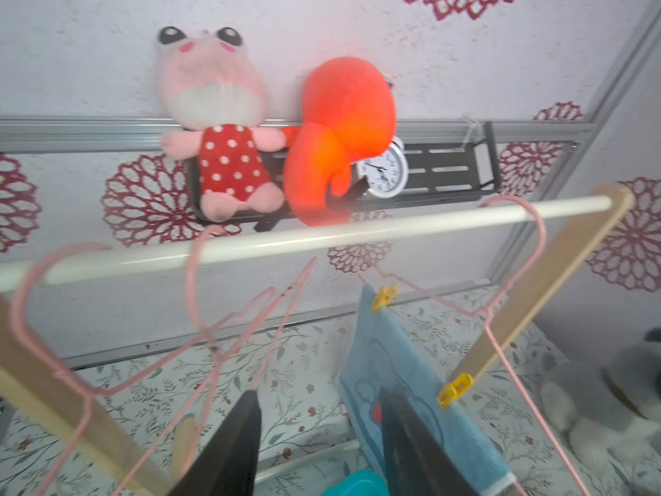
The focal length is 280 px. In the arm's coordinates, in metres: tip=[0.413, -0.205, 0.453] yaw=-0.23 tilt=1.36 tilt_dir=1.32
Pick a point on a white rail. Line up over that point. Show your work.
White rail: at (294, 242)
Going straight down, the gripper lands: below the image
Offset right in the image ≈ -0.019 m
Offset up in the image ≈ 0.081 m
Image right, in the arm's axes = (cos(yaw), sin(yaw)) = (cos(-0.23), sin(-0.23)) = (0.974, -0.228)
Image up, in the arm's axes = (-sin(yaw), cos(yaw)) = (0.228, 0.974)
Move = offset right · image right + offset up · image up = -0.019 · (0.974, -0.228) + 0.081 · (0.228, 0.974) = (0.000, 0.083) m
Target = tip + move = (0.413, -0.205) + (0.000, 0.083) = (0.413, -0.122) m
Length of the move = √(0.000² + 0.083²) = 0.083 m
Already lined up (within 0.02 m)? 0.083 ≥ 0.02, so no
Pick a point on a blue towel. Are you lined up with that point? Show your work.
Blue towel: at (397, 365)
Going straight down, the gripper lands: below the image
Offset right in the image ≈ 0.123 m
Offset up in the image ≈ 0.160 m
Image right, in the arm's axes = (cos(yaw), sin(yaw)) = (cos(-0.23), sin(-0.23)) = (0.974, -0.228)
Image up, in the arm's axes = (-sin(yaw), cos(yaw)) = (0.228, 0.974)
Move = offset right · image right + offset up · image up = 0.123 · (0.974, -0.228) + 0.160 · (0.228, 0.974) = (0.156, 0.128) m
Target = tip + move = (0.413, -0.205) + (0.156, 0.128) = (0.569, -0.077) m
Length of the move = √(0.156² + 0.128²) = 0.202 m
Lined up (within 0.02 m)? 0.202 ≥ 0.02, so no
